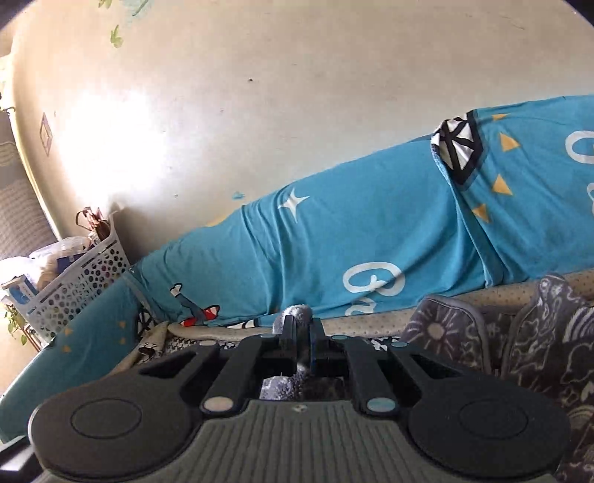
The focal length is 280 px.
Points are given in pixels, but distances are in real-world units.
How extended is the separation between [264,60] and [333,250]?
288 mm

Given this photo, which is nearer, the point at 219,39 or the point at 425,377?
the point at 425,377

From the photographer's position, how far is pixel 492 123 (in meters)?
0.194

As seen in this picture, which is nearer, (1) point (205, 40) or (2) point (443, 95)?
(2) point (443, 95)

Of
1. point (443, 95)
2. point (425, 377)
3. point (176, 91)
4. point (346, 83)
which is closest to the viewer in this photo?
point (425, 377)

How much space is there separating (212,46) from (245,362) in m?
0.465

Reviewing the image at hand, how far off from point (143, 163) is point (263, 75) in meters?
0.358

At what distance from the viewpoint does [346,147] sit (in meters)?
0.348

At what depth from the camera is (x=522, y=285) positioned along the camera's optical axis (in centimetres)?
19.9

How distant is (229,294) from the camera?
0.441m

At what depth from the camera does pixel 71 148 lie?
0.637m

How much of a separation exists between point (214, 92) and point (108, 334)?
54.6 centimetres

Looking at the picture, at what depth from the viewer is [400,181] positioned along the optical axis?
0.255 meters

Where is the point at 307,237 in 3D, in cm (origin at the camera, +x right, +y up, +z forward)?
(1.1, 2.4, 33.0)

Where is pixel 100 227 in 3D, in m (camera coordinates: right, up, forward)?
(-0.542, 0.082, 0.613)

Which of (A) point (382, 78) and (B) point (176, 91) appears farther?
(B) point (176, 91)

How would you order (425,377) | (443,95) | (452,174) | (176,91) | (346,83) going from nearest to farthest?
(425,377) → (452,174) → (443,95) → (346,83) → (176,91)

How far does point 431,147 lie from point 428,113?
88 mm

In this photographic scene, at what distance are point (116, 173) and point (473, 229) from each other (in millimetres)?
761

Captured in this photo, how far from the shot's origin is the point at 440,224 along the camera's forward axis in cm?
23.9

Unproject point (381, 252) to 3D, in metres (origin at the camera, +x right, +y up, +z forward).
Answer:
(0.088, 0.005, 0.286)

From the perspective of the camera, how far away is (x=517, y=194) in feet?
0.620

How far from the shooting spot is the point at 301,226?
32.9cm
